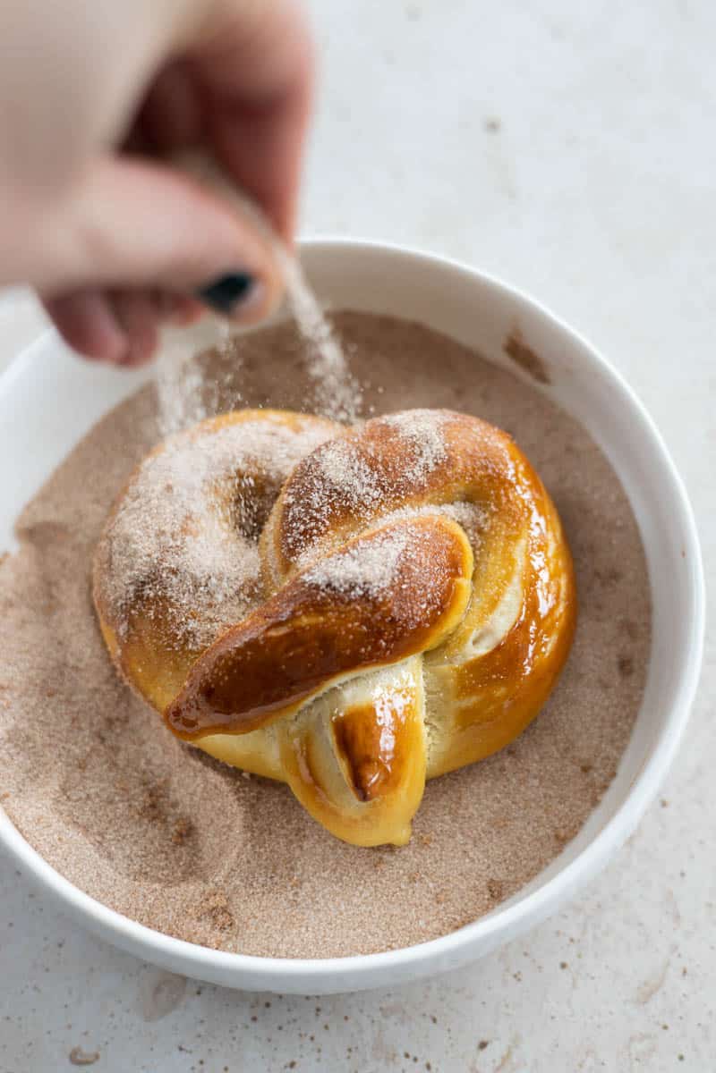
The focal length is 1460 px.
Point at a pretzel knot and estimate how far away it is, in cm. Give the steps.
Location: (345, 603)
Endpoints: (95, 594), (575, 612)
Apparent span = √((575 − 95)² + (612 − 594)²) = 480 px
Real span ≈ 11.0 cm
Distance = focal length × real span / apparent span = 1460 × 11.0 / 480 = 33.5 cm
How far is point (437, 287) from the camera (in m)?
0.390
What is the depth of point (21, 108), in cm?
21.0
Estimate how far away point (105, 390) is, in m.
0.397
